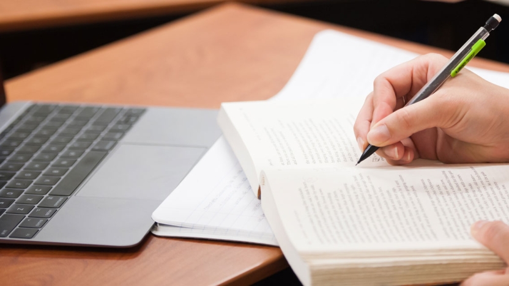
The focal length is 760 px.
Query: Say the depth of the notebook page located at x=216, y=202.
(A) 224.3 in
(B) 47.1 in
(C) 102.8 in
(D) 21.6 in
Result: (D)
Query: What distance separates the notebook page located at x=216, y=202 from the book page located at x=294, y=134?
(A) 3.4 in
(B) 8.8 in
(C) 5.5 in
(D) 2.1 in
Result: (A)
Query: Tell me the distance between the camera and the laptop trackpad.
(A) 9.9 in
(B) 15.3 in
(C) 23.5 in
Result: (C)
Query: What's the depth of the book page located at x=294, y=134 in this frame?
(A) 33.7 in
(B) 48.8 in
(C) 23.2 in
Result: (C)
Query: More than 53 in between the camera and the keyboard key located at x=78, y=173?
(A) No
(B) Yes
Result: (A)
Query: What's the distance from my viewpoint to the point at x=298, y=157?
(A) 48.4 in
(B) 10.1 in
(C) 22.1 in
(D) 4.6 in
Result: (C)
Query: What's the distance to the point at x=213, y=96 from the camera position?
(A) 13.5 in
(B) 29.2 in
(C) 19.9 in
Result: (B)
